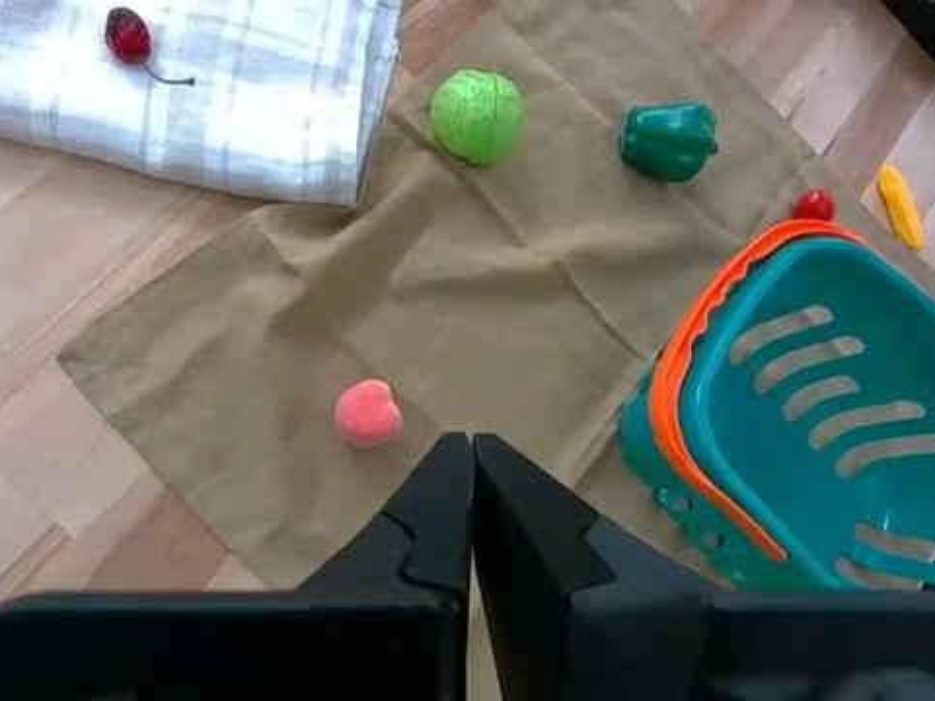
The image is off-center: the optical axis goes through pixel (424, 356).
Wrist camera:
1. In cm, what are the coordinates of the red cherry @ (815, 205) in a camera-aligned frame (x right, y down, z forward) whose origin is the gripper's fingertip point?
25.5, -12.1, 31.3
